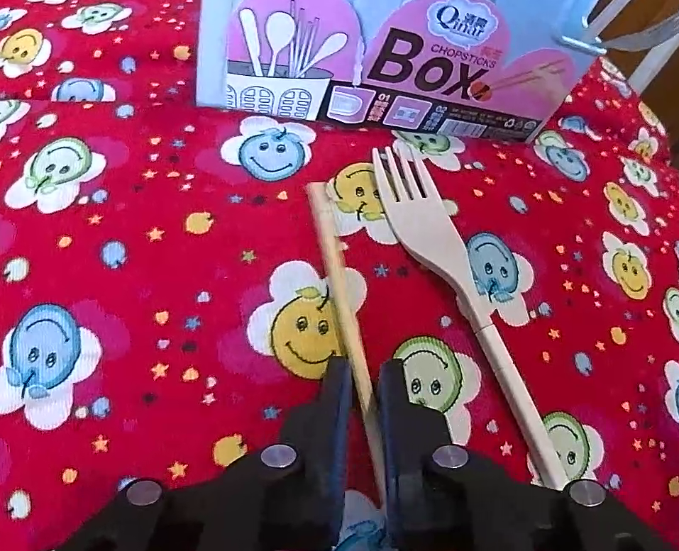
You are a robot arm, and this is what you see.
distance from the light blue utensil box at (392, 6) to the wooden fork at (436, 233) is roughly 9 cm
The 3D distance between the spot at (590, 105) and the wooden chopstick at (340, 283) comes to 26 cm.
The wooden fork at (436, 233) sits 16 cm from the camera.
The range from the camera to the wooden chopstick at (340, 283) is 14 cm.
